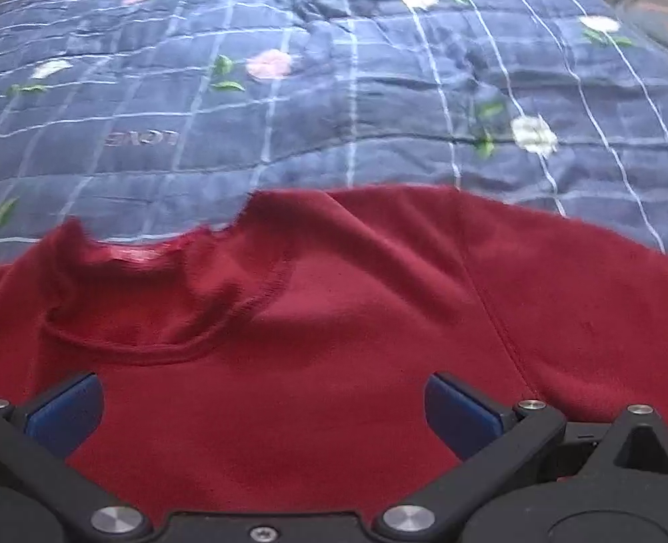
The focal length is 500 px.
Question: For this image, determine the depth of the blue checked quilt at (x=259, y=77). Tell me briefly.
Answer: Approximately 41.5 centimeters.

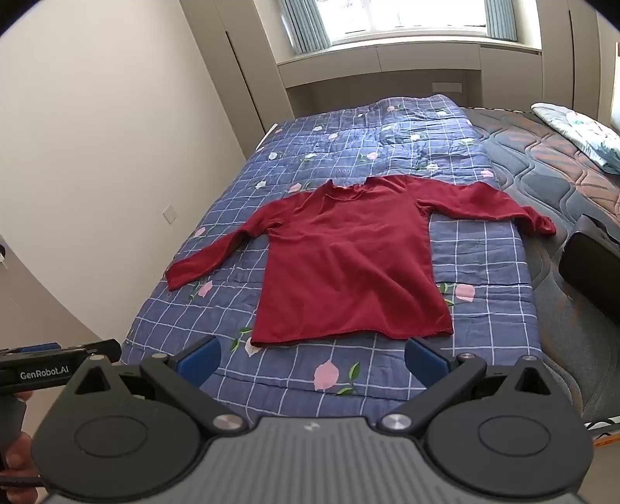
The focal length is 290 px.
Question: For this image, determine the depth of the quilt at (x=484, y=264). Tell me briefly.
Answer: Approximately 51.9 centimeters.

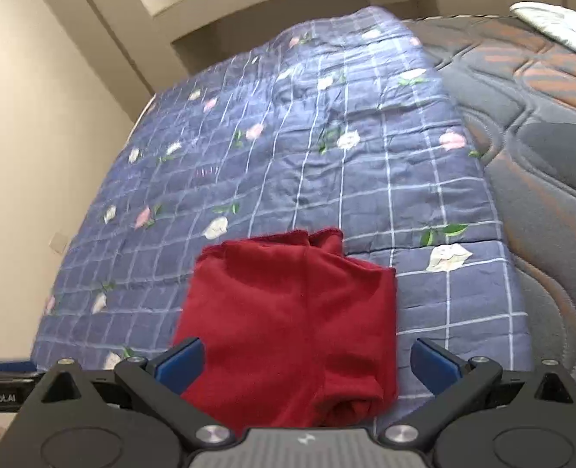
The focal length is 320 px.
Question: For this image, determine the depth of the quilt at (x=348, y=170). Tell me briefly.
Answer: Approximately 48.1 centimeters.

